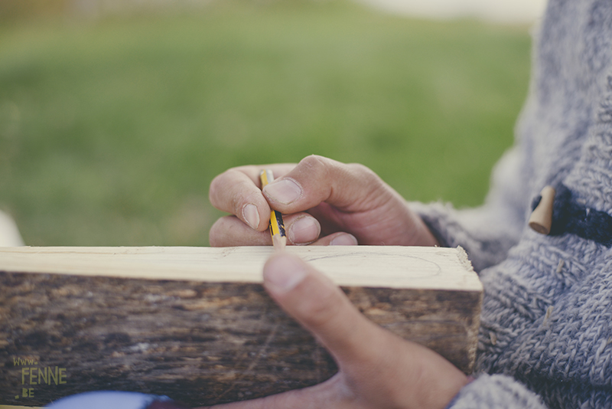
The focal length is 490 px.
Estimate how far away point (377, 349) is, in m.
0.182
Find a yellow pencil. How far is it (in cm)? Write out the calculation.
Position in the image: (275, 216)
Edge pixels: (265, 170), (281, 249)
Size in pixels = sqrt((281 - 265)^2 + (249 - 170)^2) = 81 px
Real size: about 4.0 cm
Distance from the camera = focal length * real size / size in pixels = 490 * 4.0 / 81 = 24.2 cm
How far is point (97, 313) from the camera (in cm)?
20.2
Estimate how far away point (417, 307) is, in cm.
19.1
